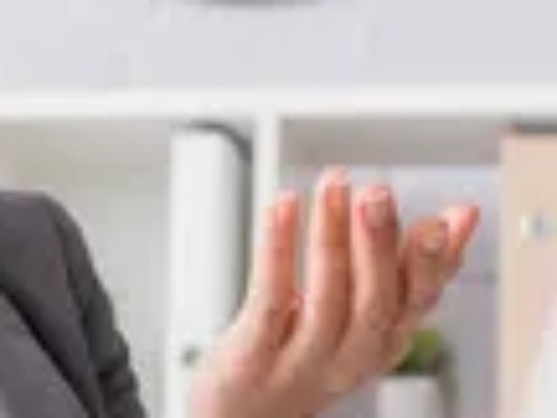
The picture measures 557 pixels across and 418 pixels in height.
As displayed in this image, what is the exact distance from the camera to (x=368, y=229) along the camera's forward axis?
829 mm

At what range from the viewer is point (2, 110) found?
259 cm

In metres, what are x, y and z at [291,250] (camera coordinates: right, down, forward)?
(0.00, 0.01, 0.85)

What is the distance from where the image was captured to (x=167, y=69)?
2.95 meters

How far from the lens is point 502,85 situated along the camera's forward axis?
289 cm

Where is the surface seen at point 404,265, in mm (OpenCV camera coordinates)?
(31, 14, 847)

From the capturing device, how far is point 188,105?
2595mm

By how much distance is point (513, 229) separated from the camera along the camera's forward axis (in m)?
2.60

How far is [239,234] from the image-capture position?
2.62 m

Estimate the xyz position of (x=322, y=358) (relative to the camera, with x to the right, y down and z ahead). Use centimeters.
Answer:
(1, 4, 89)

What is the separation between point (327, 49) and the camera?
2951 mm

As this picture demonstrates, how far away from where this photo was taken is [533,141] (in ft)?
8.54
